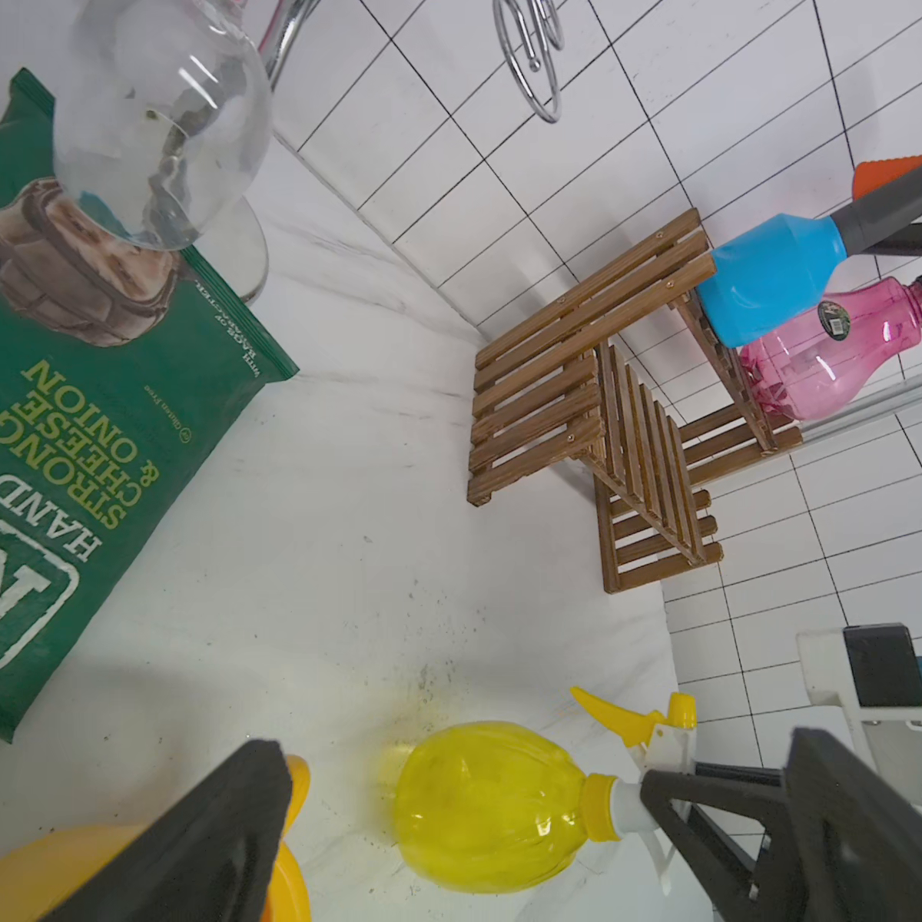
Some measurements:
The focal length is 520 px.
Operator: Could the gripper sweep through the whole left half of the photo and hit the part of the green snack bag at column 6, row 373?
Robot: yes
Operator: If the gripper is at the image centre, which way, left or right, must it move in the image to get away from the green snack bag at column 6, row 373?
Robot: right
